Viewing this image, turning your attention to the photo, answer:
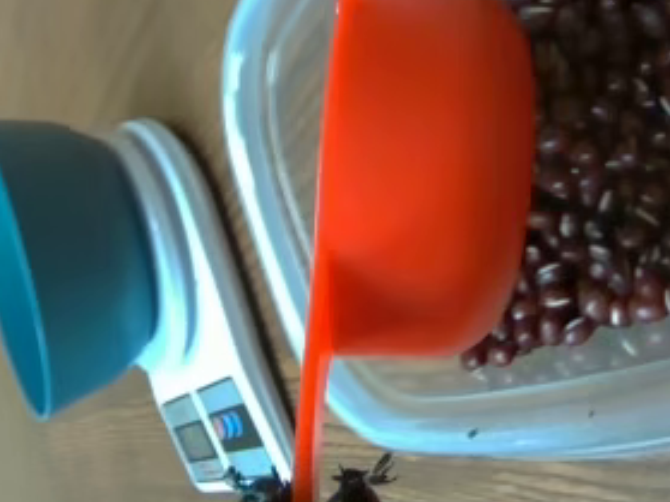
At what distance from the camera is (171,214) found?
39.3 cm

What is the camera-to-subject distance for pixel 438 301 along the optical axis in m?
0.105

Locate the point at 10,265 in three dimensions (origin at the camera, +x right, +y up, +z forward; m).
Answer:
(-0.204, -0.009, 0.490)

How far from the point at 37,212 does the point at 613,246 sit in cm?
28.0

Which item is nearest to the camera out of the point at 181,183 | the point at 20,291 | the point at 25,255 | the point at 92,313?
the point at 25,255

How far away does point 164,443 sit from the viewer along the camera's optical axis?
1.982 ft

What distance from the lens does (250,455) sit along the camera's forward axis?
409 mm

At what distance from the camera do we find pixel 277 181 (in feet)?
0.678

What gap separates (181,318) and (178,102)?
0.393 feet

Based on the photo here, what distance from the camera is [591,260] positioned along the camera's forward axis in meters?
0.154

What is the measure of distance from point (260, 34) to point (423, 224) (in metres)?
0.104

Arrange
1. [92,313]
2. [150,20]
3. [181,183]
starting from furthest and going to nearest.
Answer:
[150,20] → [181,183] → [92,313]

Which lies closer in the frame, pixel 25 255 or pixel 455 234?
pixel 455 234

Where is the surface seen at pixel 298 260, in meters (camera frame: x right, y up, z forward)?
(-0.009, -0.002, 0.204)

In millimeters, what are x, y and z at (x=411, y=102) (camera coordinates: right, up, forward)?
(10, 19, 102)

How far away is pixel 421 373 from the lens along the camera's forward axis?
0.635 feet

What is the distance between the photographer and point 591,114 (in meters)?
0.147

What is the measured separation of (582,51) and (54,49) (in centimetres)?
56.8

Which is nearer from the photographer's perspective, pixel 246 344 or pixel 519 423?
pixel 519 423

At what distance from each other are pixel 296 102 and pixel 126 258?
0.204m

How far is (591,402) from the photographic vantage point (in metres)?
0.127

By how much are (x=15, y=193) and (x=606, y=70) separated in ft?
0.938

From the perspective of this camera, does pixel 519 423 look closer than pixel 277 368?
Yes
